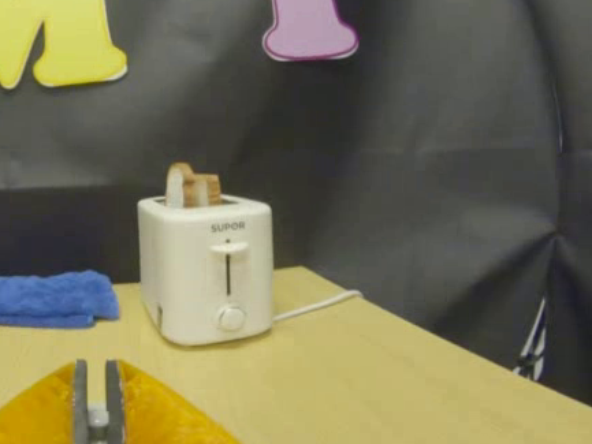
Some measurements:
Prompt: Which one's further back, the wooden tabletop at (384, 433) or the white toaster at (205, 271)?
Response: white toaster

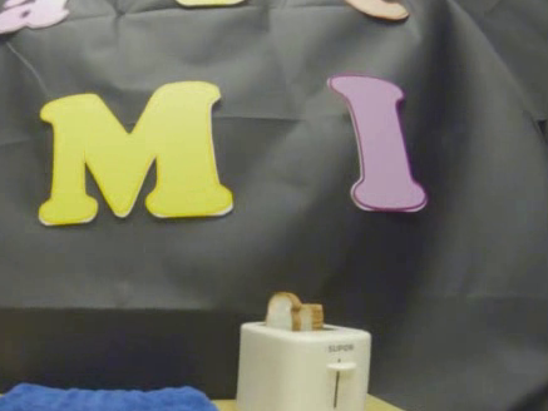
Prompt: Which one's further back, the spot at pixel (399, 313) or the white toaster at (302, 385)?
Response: spot at pixel (399, 313)

